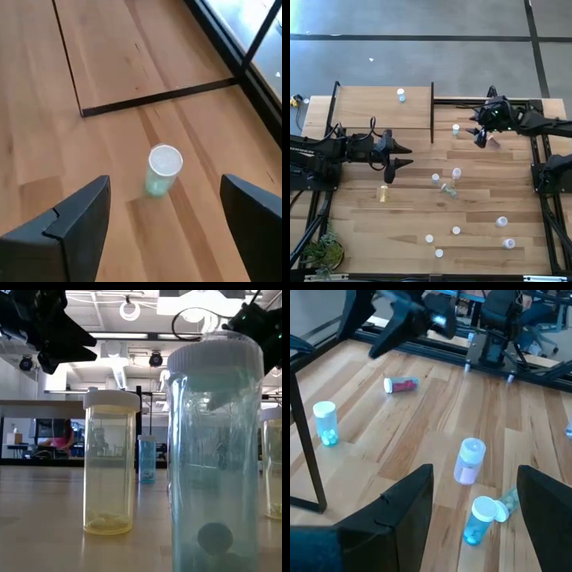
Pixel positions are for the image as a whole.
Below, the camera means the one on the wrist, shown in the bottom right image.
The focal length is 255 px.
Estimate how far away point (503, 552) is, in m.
0.29
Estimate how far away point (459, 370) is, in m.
0.60
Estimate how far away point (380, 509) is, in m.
0.07
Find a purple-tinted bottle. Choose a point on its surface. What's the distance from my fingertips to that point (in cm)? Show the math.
Where the fingertips would meet: pixel (480, 477), depth: about 11.0 cm
Purple-tinted bottle: pixel (469, 461), depth: about 32.1 cm
Ahead = object depth - fingertip depth = 32.1 - 11.0 = 21.1 cm
Right of the fingertips: about 0.6 cm
Down from the fingertips: about 1.6 cm
Straight-line distance = sqrt(ahead^2 + right^2 + down^2) = sqrt(21.1^2 + 0.6^2 + 1.6^2) = 21.2 cm
